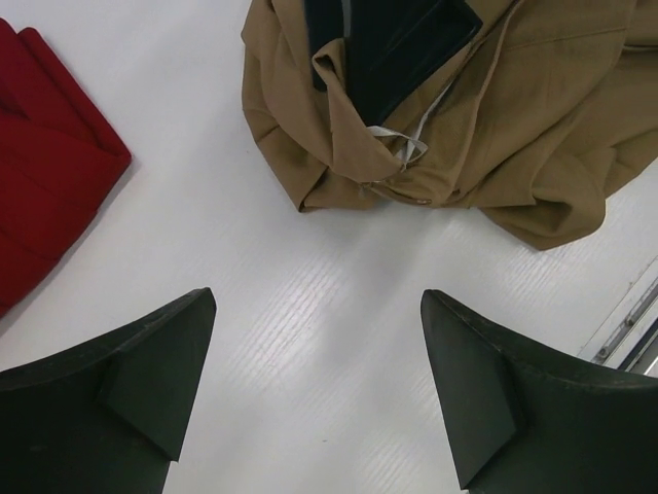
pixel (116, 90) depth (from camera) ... 378 millimeters
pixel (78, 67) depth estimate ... 386 millimeters
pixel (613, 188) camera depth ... 317 millimeters
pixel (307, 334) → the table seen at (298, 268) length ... 56 millimeters
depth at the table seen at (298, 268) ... 340 millimeters
